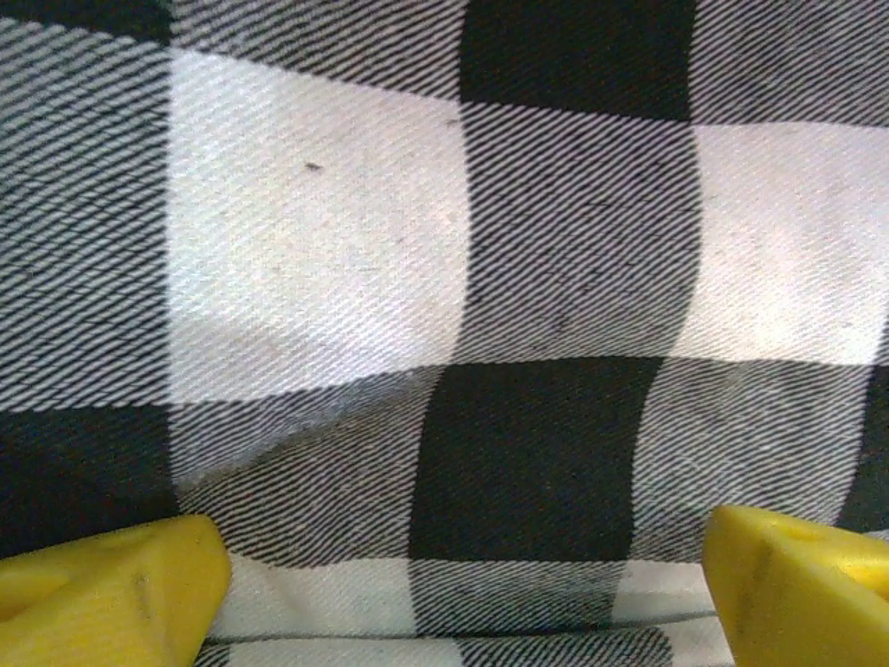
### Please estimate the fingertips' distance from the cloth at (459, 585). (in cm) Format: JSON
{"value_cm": 1.0}

